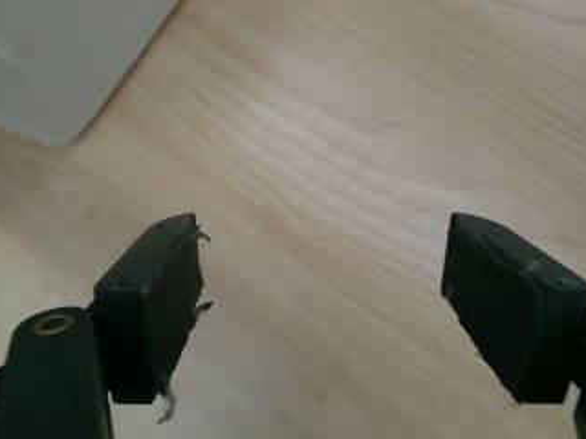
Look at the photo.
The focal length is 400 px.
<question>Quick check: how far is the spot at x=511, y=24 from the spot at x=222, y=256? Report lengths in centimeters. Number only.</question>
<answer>18.5</answer>
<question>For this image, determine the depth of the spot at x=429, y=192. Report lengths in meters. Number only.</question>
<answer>0.194</answer>
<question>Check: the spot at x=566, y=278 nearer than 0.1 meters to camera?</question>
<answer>Yes.</answer>
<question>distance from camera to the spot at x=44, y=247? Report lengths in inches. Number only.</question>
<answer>8.2</answer>
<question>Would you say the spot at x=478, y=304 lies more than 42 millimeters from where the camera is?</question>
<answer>Yes.</answer>
